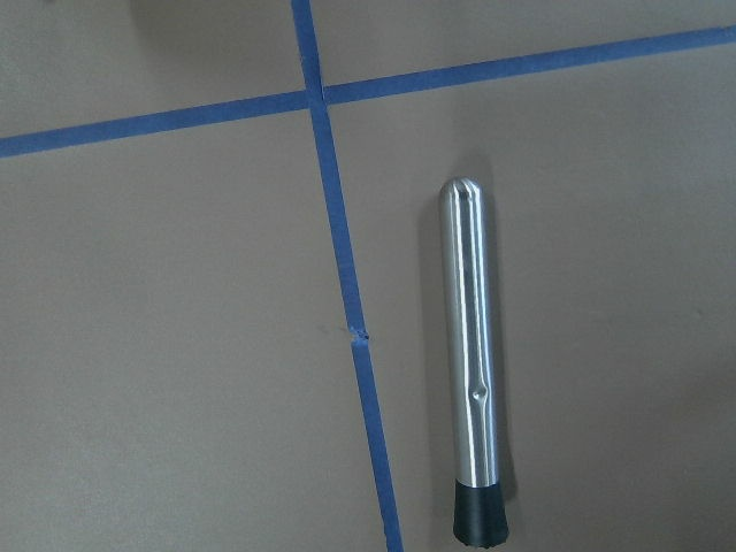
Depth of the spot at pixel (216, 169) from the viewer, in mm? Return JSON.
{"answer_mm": 293}
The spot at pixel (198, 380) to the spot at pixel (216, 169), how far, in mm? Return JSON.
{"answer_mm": 120}
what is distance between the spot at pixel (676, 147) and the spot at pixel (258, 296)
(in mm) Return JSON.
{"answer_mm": 256}
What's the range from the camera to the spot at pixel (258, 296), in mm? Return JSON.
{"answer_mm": 304}
